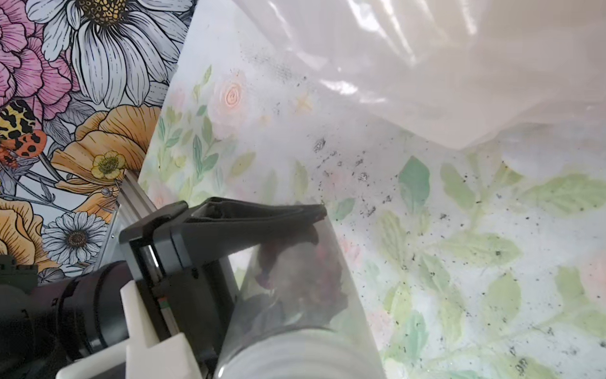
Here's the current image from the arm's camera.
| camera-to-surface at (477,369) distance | 268 mm |
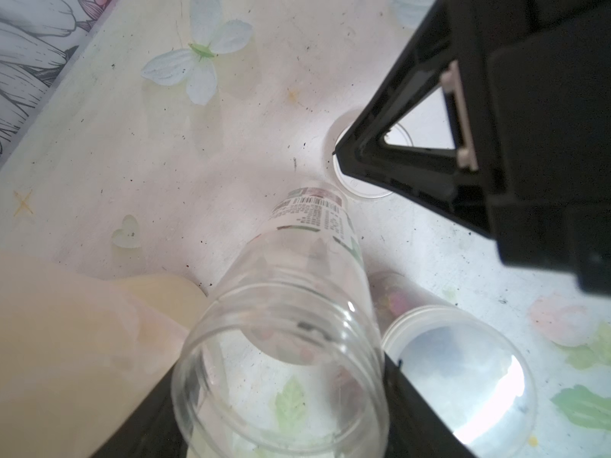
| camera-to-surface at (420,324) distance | 122 mm |
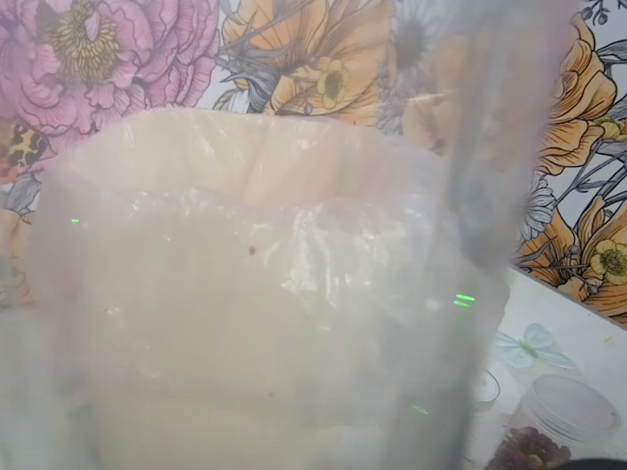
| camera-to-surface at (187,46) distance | 446 mm |
